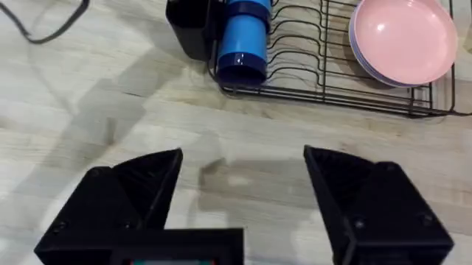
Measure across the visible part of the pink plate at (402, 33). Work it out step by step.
True span ≈ 18.1 cm
Edge pixels: (350, 43), (457, 43)
Span in pixels = 457 − 350 = 107 px
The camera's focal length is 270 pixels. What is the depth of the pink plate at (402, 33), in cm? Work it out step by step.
Distance = focal length × true span / span in pixels = 270 × 18.1 / 107 = 45.7 cm
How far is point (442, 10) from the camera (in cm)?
45.4
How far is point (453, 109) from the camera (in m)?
0.453
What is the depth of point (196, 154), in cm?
43.7
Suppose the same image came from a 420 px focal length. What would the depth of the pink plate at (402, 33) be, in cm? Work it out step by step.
Distance = focal length × true span / span in pixels = 420 × 18.1 / 107 = 71.0 cm
